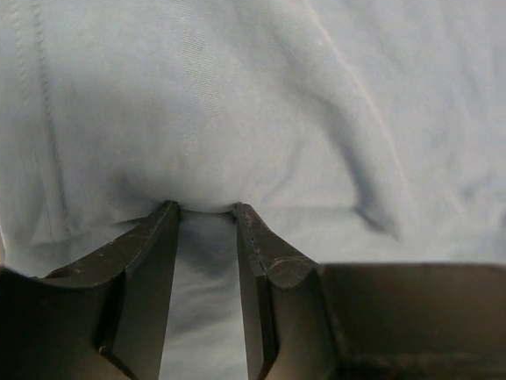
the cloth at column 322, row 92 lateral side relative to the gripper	Right.
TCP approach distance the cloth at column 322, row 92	3.9 cm.
